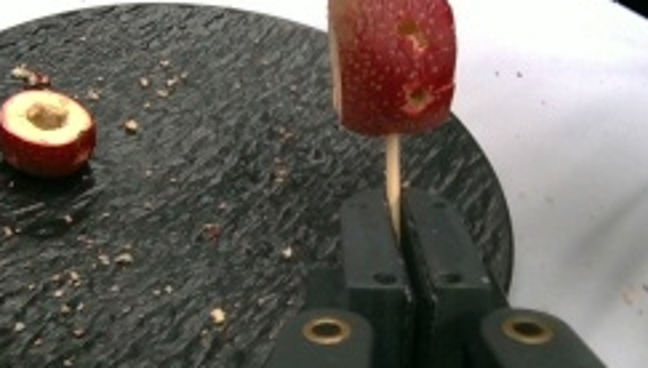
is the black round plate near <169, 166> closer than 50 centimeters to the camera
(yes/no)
yes
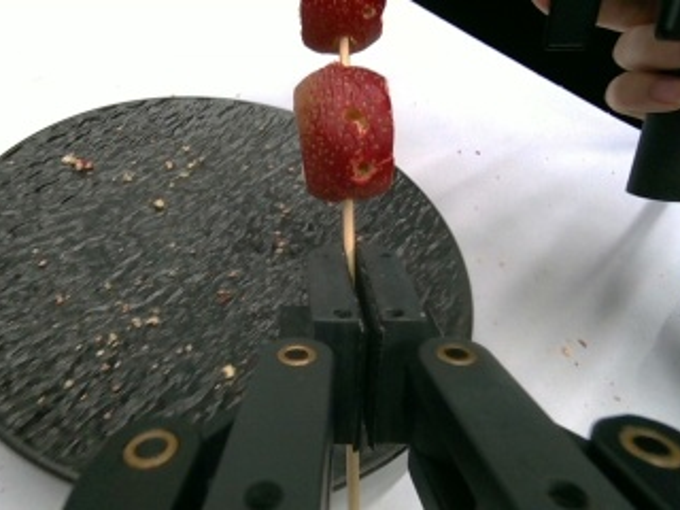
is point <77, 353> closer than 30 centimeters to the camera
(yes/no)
yes
